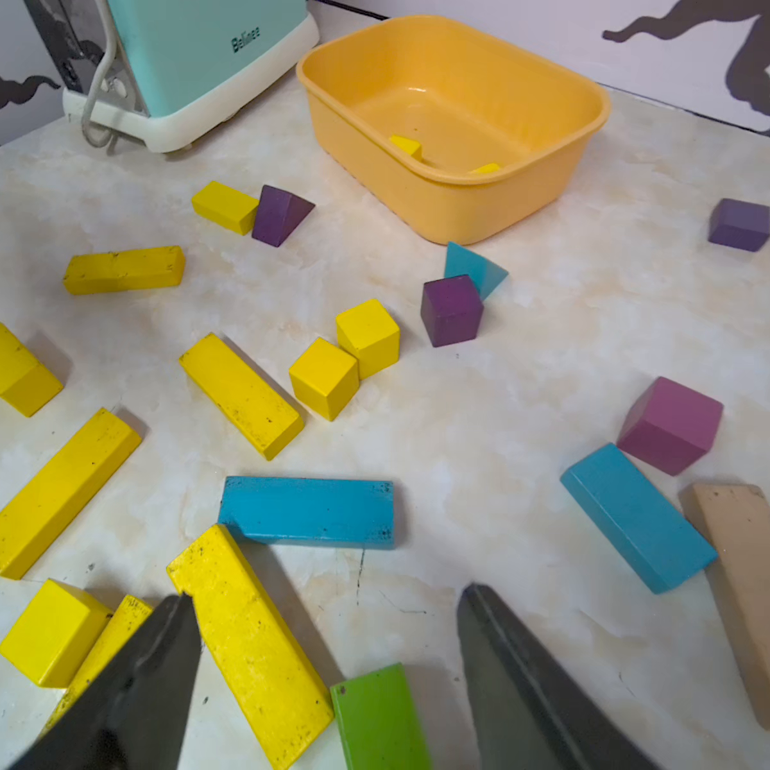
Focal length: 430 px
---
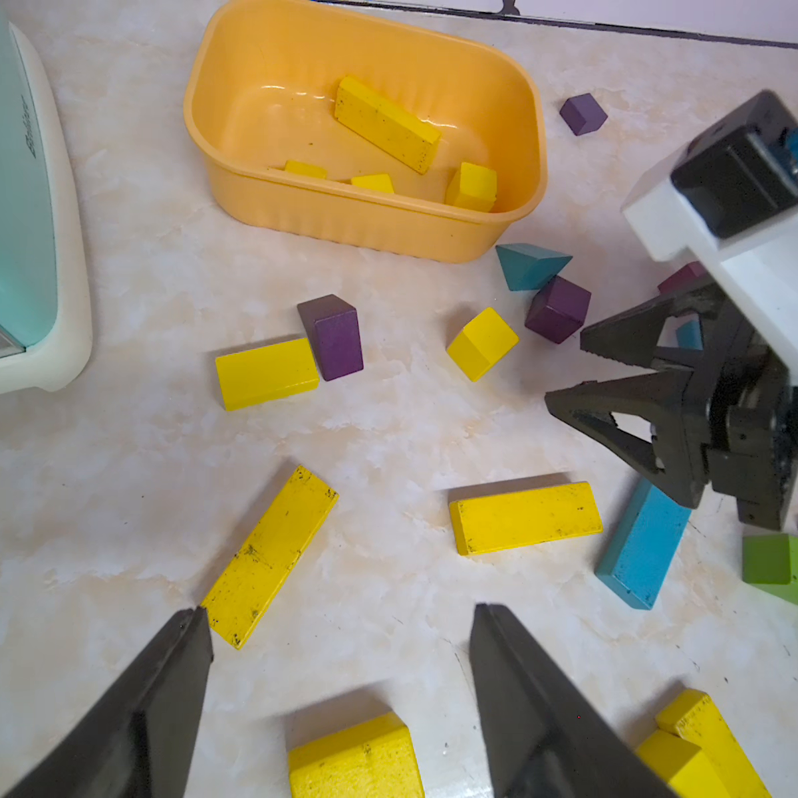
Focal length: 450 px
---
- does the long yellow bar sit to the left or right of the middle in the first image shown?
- Left.
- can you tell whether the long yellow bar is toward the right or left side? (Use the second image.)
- Left.
